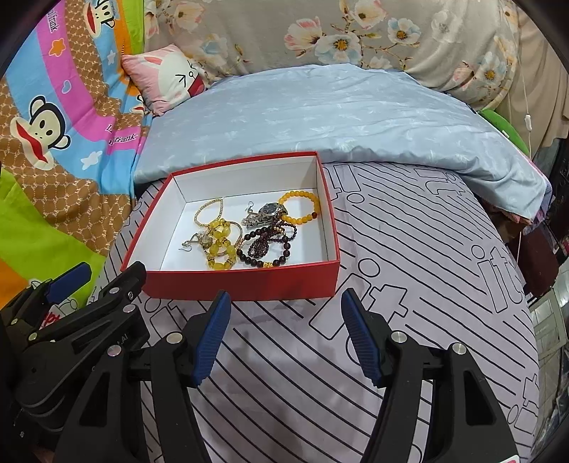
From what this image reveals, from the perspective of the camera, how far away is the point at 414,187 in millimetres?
311

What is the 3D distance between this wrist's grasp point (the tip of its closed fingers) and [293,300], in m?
0.097

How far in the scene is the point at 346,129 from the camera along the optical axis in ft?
1.257

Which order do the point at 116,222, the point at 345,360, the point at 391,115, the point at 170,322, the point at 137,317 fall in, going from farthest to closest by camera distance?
the point at 391,115 → the point at 116,222 → the point at 170,322 → the point at 345,360 → the point at 137,317

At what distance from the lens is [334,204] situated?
0.305 metres

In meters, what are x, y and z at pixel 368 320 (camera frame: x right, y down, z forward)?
(0.035, 0.034, 0.083)

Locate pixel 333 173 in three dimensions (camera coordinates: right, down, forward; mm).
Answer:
(80, -109, 350)

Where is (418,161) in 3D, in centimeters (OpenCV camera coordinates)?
(24.8, -14.7, 34.0)

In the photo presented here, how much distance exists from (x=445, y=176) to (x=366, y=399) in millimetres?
400

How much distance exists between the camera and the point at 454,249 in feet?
0.757

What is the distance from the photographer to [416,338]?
0.177 metres

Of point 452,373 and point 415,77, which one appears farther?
point 415,77

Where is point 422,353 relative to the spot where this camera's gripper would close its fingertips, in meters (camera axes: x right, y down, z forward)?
(0.047, 0.004, -0.070)

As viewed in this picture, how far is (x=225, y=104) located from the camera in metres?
0.589

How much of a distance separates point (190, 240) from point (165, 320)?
0.120m

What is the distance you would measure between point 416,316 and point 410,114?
53.3 centimetres

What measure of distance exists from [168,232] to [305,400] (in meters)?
0.280

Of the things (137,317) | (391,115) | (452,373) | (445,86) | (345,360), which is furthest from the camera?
(445,86)

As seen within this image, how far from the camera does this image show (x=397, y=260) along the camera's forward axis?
0.236m

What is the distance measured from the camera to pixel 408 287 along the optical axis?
212 millimetres

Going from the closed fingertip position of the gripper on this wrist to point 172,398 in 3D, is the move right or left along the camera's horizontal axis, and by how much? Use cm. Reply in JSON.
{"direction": "left", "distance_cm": 3.3}

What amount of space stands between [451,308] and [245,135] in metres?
0.452

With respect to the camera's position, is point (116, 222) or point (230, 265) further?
point (116, 222)

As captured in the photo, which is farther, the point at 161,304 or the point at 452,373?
the point at 161,304

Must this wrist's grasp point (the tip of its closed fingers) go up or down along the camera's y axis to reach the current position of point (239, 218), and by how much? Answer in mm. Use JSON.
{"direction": "up", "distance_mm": 67}

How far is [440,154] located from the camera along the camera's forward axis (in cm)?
33.1

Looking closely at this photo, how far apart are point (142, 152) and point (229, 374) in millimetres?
545
